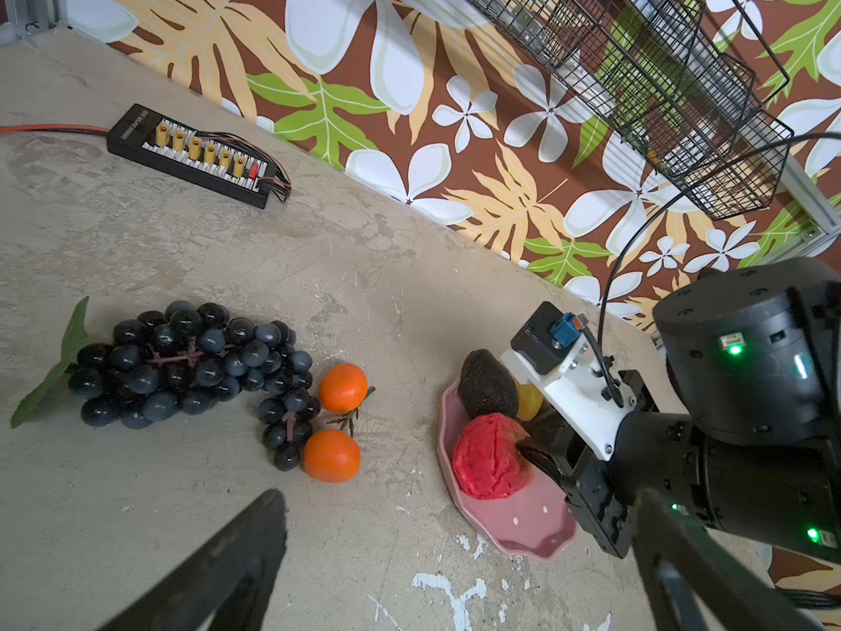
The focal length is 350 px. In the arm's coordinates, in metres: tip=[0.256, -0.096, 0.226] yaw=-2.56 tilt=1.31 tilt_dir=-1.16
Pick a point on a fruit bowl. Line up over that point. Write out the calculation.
Fruit bowl: pixel (531, 524)
Going straight down, the gripper lands at: (266, 624)
Error right in the picture: about 0.224 m
Error up in the picture: about 0.085 m
Picture right, in the arm's axes = (cos(yaw), sin(yaw)) = (cos(-2.56), sin(-2.56)) = (-0.836, -0.549)
Picture up, in the arm's axes = (-sin(yaw), cos(yaw)) = (0.549, -0.836)
Move = error right * picture right + error up * picture up = 0.224 * (-0.836, -0.549) + 0.085 * (0.549, -0.836) = (-0.141, -0.194) m
New position = tip + move = (0.256, -0.096) + (-0.141, -0.194) = (0.115, -0.290) m
Length of the move = sqrt((-0.141)^2 + (-0.194)^2) = 0.240 m
Lined up before the move (within 0.02 m)? 0.240 >= 0.02, so no
